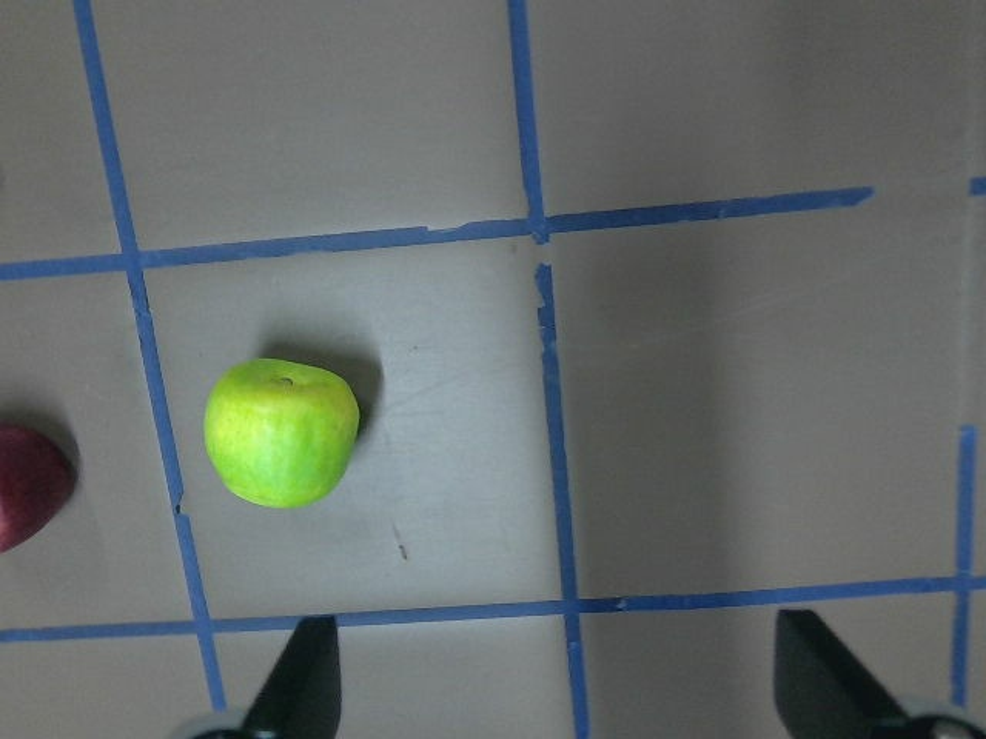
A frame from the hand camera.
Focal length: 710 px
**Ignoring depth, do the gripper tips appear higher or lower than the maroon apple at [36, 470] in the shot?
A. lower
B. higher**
A

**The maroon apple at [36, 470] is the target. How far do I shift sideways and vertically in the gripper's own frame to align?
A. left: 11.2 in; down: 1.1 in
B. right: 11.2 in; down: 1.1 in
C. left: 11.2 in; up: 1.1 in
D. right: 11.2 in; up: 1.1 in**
A

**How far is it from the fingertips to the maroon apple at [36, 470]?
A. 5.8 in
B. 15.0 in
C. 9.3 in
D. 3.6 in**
B

